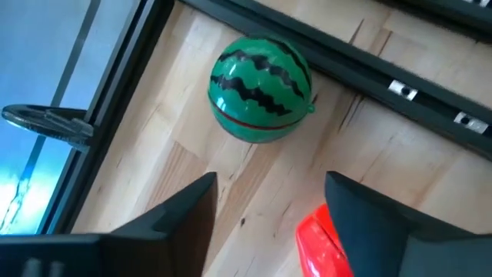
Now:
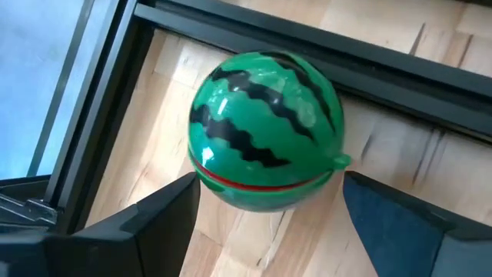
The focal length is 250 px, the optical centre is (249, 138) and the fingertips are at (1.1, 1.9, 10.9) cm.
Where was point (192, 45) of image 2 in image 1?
[202, 16]
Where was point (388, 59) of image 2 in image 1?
[336, 45]
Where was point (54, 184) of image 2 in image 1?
[91, 111]
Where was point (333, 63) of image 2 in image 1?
[300, 43]
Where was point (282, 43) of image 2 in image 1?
[269, 25]
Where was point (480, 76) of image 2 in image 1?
[390, 64]
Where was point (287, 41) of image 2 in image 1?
[272, 24]
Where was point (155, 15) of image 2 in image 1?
out of view
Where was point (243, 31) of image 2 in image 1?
[241, 12]
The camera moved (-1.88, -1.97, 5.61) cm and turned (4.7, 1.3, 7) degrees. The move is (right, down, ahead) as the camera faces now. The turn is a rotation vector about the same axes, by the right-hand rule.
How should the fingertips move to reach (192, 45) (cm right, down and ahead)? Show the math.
Match in image 1: (202, 16)
Lens distortion: small
With the camera's turn undone = (202, 16) rotated by (-4.7, -1.3, -7) degrees = (185, 47)
Disparity in x = 185 - 192 = -7 px, too small to triangulate
Depth by eye ≈ 15.1 cm
Right of the camera = (x - centre x) × depth / focal length = (192 - 249) × 15.1 / 250 = -3.4 cm
Down from the camera = (y - centre y) × depth / focal length = (45 - 138) × 15.1 / 250 = -5.6 cm
Offset = (right, down, depth) - fingertips = (-3.4, -5.6, 15.1) - (1.1, 1.9, 10.9) = (-4.5, -7.5, 4.2) cm
Is that point where the fingertips would close? no
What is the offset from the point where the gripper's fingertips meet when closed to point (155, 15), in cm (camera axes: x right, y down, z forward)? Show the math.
Match in image 1: out of view, so can't triangulate
Depth by eye ≈ 13.9 cm
Right of the camera ≈ -5.3 cm
Down from the camera ≈ -7.0 cm
Offset = (right, down, depth) - fingertips = (-5.3, -7.0, 13.9) - (1.1, 1.9, 10.9) = (-6.4, -8.9, 3.0) cm
Is that point where the fingertips would close? no
